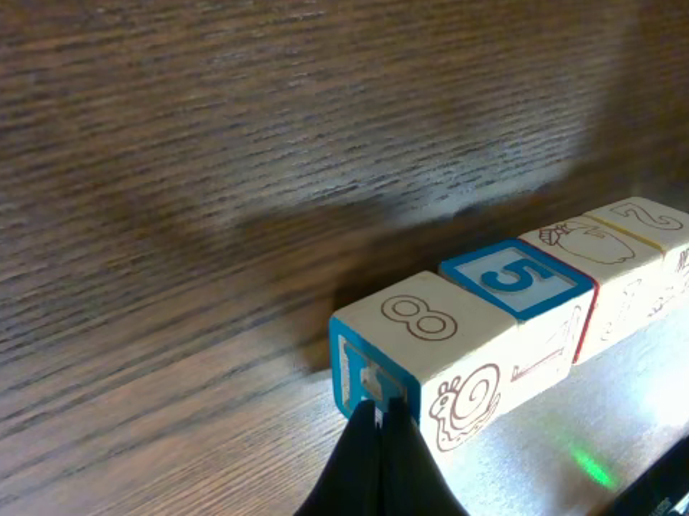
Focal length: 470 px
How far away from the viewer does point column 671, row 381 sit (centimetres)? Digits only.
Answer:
29
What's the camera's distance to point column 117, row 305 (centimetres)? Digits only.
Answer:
9
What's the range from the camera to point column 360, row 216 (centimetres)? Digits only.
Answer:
10
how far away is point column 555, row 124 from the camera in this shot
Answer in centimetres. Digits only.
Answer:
12
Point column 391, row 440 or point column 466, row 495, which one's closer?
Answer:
point column 391, row 440
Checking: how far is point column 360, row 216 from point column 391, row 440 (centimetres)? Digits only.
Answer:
5
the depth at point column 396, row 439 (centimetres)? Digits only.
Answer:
8
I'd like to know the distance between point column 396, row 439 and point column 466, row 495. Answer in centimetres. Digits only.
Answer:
16
